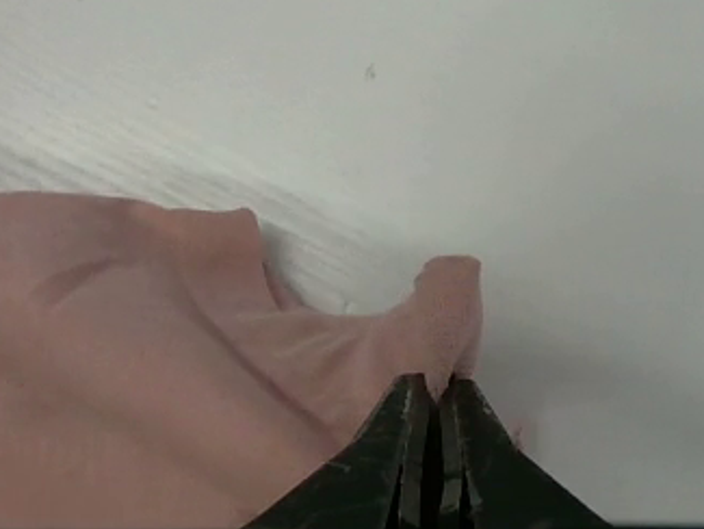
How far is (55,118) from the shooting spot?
0.291m

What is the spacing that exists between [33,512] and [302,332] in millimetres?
99

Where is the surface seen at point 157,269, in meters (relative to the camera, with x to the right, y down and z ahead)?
(-0.060, 0.002, 0.270)

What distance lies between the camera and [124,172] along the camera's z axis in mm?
289

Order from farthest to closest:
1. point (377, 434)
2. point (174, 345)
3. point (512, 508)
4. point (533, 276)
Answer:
point (533, 276), point (174, 345), point (377, 434), point (512, 508)

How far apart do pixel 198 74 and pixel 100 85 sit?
32mm

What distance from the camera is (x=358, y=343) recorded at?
0.856ft

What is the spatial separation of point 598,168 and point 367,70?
0.283 feet

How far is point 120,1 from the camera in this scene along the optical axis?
0.965 feet

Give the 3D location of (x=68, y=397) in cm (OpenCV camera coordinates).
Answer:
(-8.6, 4.1, 26.7)

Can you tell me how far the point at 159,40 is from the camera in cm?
29.3

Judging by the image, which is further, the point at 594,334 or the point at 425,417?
the point at 594,334

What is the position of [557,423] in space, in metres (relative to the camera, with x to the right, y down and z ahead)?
(0.070, 0.054, 0.282)

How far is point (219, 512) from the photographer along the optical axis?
0.262m

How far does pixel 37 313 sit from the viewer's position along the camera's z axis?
259mm

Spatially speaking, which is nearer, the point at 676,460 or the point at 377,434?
the point at 377,434

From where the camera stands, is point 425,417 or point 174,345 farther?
point 174,345

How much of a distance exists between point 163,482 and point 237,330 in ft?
0.168

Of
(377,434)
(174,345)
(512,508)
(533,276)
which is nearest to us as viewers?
(512,508)

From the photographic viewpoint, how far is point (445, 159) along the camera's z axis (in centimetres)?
29.0

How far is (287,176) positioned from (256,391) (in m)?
0.074

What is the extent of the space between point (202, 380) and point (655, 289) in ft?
0.503

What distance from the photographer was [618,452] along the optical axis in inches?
11.09
